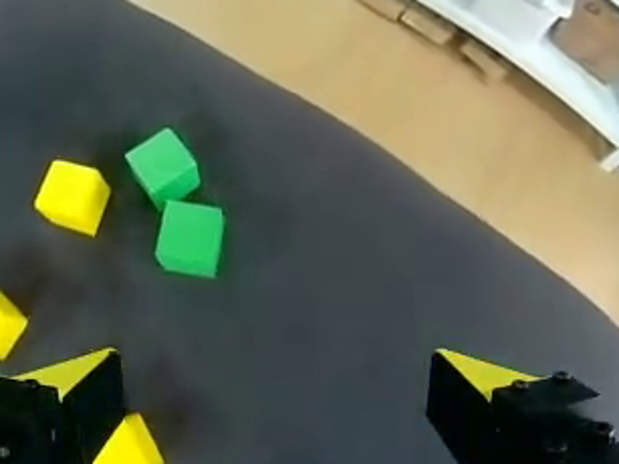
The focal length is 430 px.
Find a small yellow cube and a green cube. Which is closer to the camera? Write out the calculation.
Small yellow cube: pixel (128, 462), depth ≈ 15.9 cm
Green cube: pixel (190, 237), depth ≈ 20.4 cm
Depths: 15.9 < 20.4
Answer: small yellow cube
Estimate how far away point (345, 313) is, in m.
0.224
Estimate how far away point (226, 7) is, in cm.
126.4
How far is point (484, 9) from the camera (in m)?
1.092
